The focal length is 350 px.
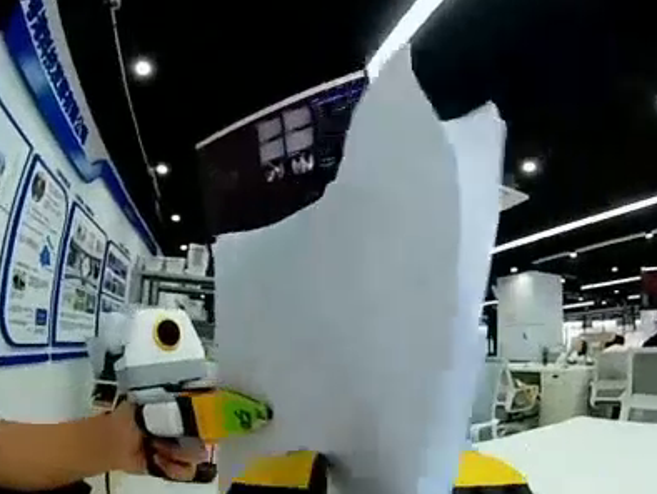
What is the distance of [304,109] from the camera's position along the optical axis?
32.57 inches

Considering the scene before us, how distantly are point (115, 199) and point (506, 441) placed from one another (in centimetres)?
392.1

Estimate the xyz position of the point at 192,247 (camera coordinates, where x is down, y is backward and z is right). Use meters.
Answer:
(-0.034, -4.880, -1.995)

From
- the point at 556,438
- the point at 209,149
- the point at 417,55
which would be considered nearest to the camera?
the point at 556,438

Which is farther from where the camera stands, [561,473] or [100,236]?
[100,236]

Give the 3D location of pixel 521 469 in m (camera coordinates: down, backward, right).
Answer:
(0.398, -0.467, 0.340)

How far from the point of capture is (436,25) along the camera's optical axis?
6.503 ft

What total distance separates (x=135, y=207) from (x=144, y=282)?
145.3 cm

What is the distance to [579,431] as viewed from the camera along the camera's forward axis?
25.18 inches

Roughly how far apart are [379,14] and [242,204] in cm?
182.8

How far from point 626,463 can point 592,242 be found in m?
5.526

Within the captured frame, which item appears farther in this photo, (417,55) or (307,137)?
(417,55)

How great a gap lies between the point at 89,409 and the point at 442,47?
13.348 feet

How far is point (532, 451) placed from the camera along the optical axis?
0.557 metres

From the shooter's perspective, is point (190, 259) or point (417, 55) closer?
point (417, 55)

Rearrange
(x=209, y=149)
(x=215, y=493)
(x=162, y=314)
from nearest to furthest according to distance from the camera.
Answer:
(x=162, y=314), (x=215, y=493), (x=209, y=149)

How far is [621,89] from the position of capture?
196.3 cm

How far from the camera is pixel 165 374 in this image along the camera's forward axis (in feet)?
0.824

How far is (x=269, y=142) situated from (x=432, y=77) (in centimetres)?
211.8

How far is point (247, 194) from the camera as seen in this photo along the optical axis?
3.083ft

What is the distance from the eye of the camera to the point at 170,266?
4.712m

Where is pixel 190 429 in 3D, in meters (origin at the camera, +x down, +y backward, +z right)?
(0.113, -0.192, -0.093)

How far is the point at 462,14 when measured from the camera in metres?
1.842
